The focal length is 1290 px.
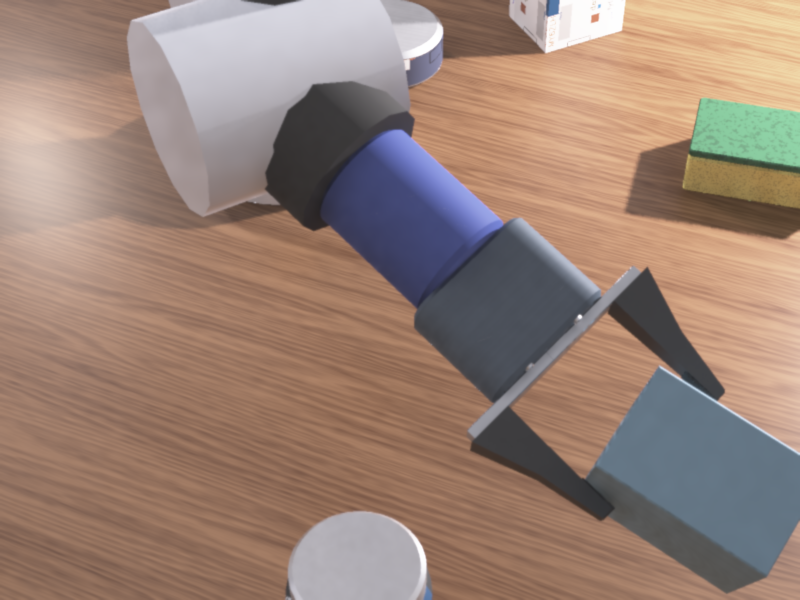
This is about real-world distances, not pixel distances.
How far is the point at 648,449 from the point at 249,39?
0.275 metres

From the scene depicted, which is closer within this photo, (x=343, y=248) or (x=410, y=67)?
(x=343, y=248)

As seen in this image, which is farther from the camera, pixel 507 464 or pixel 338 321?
pixel 338 321

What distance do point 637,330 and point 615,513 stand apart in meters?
0.091

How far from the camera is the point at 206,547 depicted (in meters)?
0.727

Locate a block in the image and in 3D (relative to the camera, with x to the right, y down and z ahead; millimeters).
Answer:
(700, 483), at (135, 82, 580)

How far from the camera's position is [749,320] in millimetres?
844

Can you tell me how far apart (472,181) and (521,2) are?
208mm

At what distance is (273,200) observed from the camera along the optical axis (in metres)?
0.926

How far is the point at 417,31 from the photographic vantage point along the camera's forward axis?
1.026 metres

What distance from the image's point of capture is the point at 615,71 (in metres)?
1.043

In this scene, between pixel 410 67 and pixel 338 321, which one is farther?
pixel 410 67

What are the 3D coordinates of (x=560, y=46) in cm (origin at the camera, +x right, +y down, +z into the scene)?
(13.2, -20.8, 106.5)

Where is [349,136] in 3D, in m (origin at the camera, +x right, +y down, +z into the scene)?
(-0.025, -0.080, 0.634)

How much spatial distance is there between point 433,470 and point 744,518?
22.9cm

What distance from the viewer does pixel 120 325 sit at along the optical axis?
2.793ft

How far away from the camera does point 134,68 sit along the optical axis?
0.693 meters

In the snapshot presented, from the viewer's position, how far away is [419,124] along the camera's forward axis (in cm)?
99.8
